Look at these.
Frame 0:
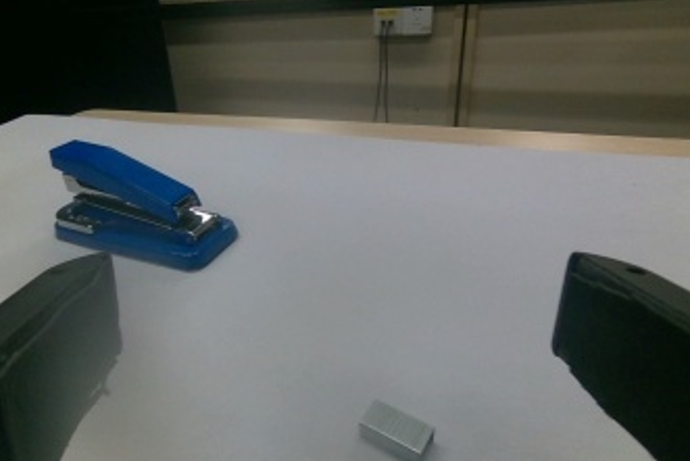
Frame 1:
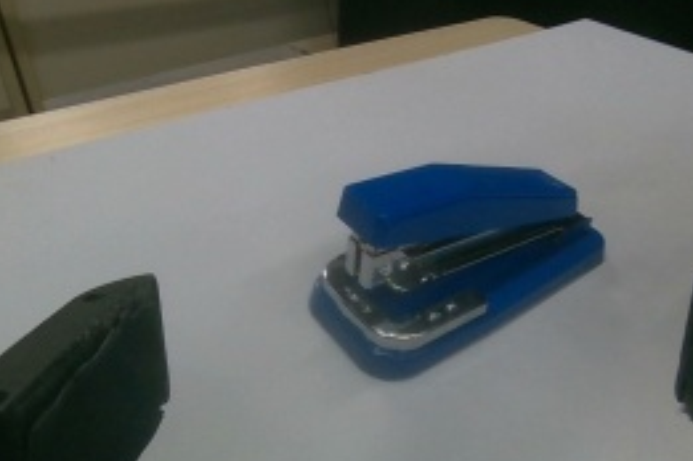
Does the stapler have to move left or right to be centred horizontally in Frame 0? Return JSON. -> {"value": "right"}
